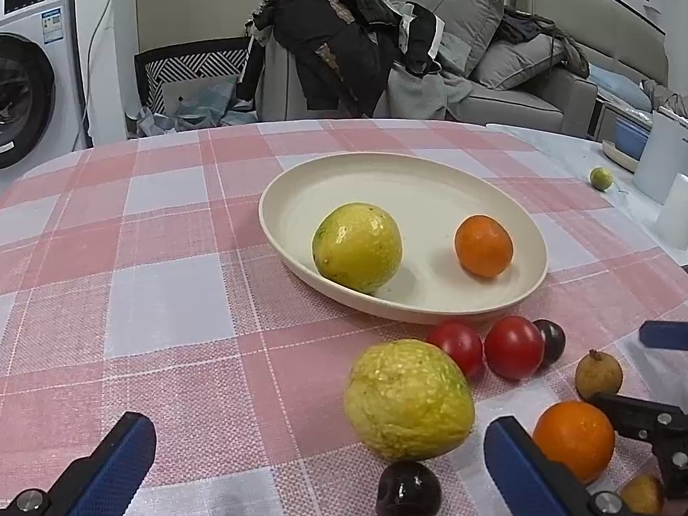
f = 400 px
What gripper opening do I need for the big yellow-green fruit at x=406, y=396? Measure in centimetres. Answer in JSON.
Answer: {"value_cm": 4.6}
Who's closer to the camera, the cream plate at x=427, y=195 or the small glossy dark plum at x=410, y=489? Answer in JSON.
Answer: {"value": "small glossy dark plum"}
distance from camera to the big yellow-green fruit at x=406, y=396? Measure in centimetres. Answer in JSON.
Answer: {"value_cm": 12.8}
